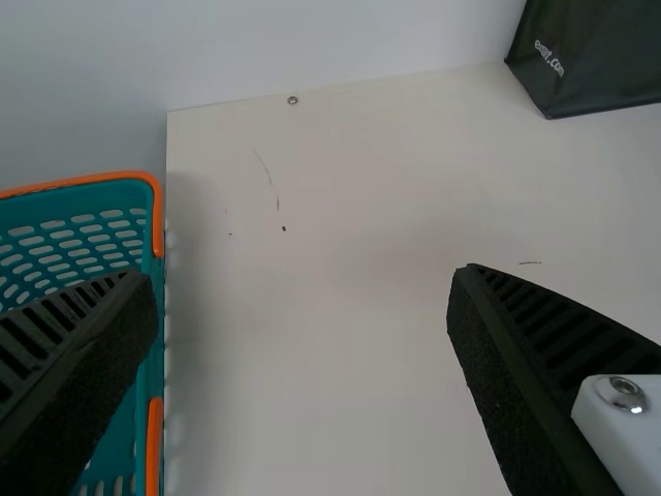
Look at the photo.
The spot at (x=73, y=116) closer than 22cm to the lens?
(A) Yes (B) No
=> (B)
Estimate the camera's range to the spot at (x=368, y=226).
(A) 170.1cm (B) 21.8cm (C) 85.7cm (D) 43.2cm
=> (D)
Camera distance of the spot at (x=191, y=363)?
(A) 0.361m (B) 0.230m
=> (A)
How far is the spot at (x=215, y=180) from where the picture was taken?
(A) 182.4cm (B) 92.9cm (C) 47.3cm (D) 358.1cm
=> (C)
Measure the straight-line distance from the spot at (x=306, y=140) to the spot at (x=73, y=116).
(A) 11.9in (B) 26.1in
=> (A)
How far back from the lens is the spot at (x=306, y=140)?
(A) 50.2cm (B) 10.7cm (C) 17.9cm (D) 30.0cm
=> (A)
